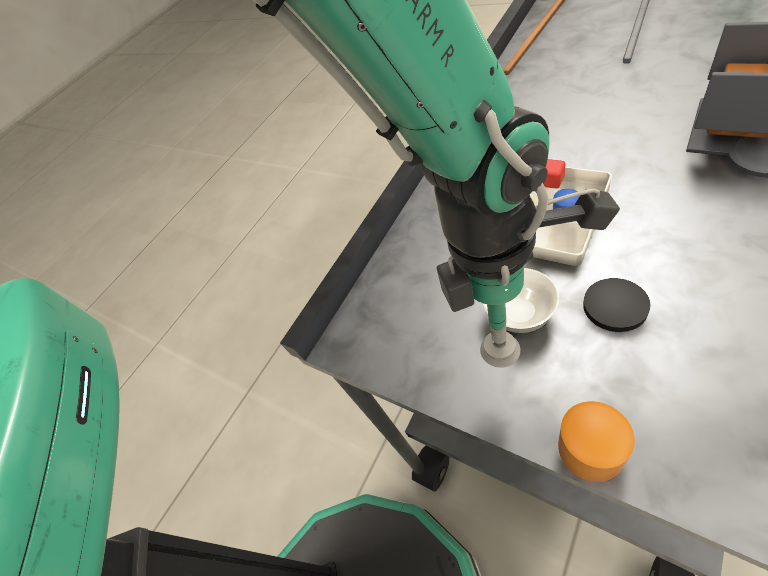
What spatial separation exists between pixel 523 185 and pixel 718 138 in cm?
65.9

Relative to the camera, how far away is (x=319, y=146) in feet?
8.411

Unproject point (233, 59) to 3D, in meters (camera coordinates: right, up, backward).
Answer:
(-1.279, 1.942, -3.686)

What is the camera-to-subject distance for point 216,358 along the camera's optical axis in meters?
1.839

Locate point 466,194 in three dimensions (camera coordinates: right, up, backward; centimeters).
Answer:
(5.2, 5.9, -27.3)

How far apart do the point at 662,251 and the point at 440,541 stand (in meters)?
0.801

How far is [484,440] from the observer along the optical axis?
539 mm

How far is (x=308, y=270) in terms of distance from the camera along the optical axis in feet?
6.544

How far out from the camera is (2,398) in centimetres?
23.3

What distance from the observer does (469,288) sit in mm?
369

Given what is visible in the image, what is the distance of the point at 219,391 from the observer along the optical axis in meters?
1.736

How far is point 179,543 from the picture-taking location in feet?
1.926

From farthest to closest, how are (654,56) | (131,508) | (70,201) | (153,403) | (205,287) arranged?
(70,201)
(205,287)
(153,403)
(131,508)
(654,56)

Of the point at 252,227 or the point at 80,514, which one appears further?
the point at 252,227

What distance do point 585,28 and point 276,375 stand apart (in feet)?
4.844

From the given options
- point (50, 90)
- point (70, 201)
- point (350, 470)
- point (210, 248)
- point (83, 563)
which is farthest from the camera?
point (50, 90)

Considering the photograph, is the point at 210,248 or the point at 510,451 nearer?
the point at 510,451

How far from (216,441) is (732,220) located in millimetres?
1636

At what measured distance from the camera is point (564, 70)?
0.934 meters

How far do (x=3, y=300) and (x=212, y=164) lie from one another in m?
2.747

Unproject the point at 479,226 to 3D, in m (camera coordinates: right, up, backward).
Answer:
(0.065, 0.042, -0.294)

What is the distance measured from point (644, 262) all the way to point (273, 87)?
315.8 centimetres

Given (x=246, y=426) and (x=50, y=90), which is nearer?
(x=246, y=426)
